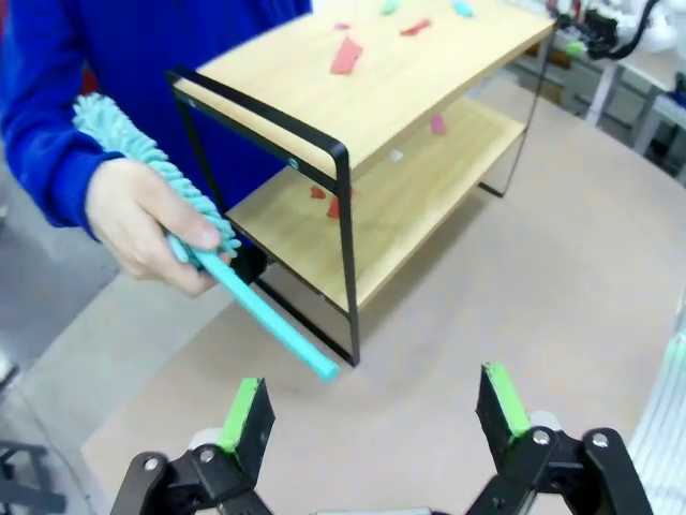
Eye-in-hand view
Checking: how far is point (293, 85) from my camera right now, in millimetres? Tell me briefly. In camera coordinates, point (293, 85) has a depth of 277 millimeters.
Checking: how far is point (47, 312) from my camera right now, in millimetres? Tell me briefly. In camera coordinates, point (47, 312) has a depth of 1539 millimeters.
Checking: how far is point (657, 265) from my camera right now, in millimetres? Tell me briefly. In camera coordinates, point (657, 265) has a depth of 568 millimeters.
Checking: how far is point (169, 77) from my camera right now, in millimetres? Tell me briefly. In camera coordinates, point (169, 77) has a depth of 290 millimeters.
